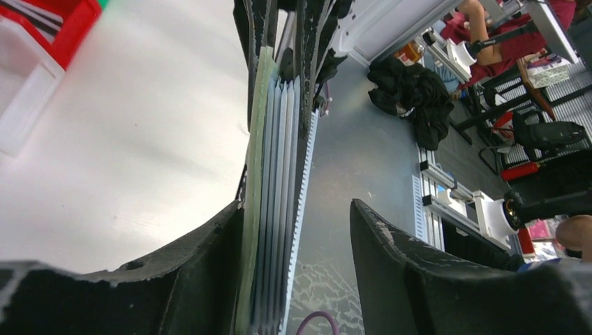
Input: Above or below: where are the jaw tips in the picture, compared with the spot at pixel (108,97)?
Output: below
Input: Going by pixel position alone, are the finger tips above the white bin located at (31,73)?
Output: no
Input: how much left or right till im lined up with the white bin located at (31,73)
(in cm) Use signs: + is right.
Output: -29.6
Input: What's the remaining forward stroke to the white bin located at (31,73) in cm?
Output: 21.5
